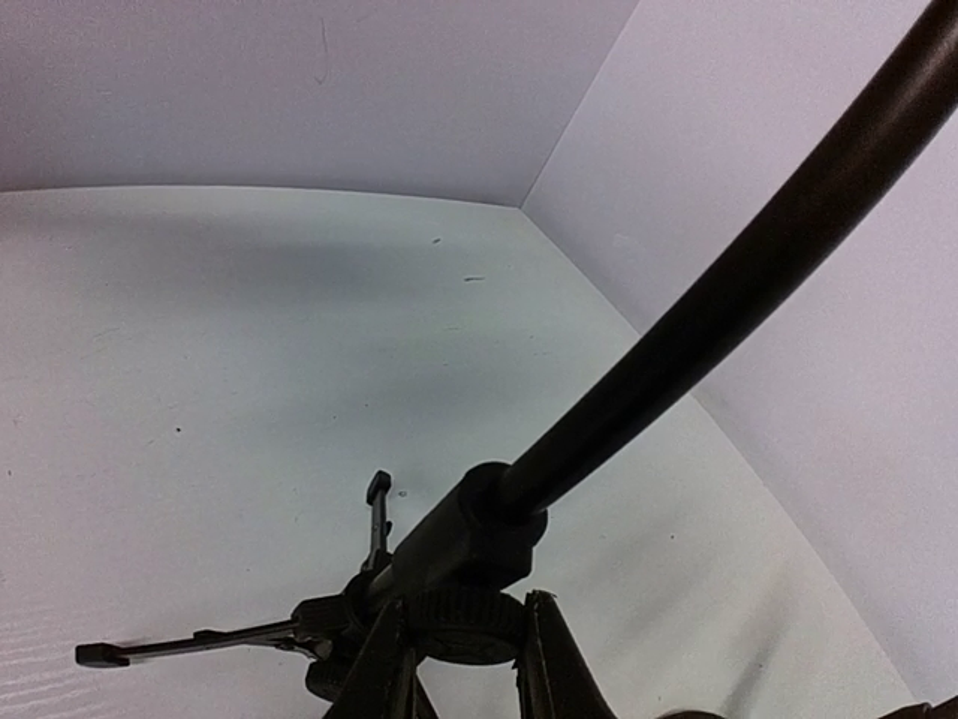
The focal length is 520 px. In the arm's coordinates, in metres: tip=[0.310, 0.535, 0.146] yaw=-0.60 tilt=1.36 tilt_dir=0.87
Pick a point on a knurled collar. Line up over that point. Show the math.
Knurled collar: at (467, 622)
Spot straight below the gripper: (465, 622)
Error right in the picture ≈ -0.005 m
Error up in the picture ≈ -0.006 m
Picture right, in the arm's axes = (cos(yaw), sin(yaw)) = (cos(-0.60), sin(-0.60)) = (0.825, -0.565)
Picture up, in the arm's axes = (-sin(yaw), cos(yaw)) = (0.565, 0.825)
Move = error right · picture right + error up · picture up = -0.005 · (0.825, -0.565) + (-0.006) · (0.565, 0.825) = (-0.008, -0.002) m
Target = tip + move = (0.310, 0.535) + (-0.008, -0.002) = (0.302, 0.533) m
Distance to move = √((-0.008)² + (-0.002)²) = 0.008 m
Lined up already (within 0.02 m)? 0.008 < 0.02, so yes
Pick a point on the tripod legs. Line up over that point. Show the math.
Tripod legs: at (180, 647)
Spot straight below the gripper: (465, 622)
Error right in the picture ≈ -0.068 m
Error up in the picture ≈ 0.018 m (measured parallel to the ground, though from here the point appears below the landing spot)
Picture right, in the arm's axes = (cos(yaw), sin(yaw)) = (cos(-0.60), sin(-0.60)) = (0.825, -0.565)
Picture up, in the arm's axes = (-sin(yaw), cos(yaw)) = (0.565, 0.825)
Move = error right · picture right + error up · picture up = -0.068 · (0.825, -0.565) + 0.018 · (0.565, 0.825) = (-0.046, 0.053) m
Target = tip + move = (0.310, 0.535) + (-0.046, 0.053) = (0.264, 0.588) m
Distance to move = √((-0.046)² + 0.053²) = 0.070 m
Lined up already (within 0.02 m)? 0.070 ≥ 0.02, so no
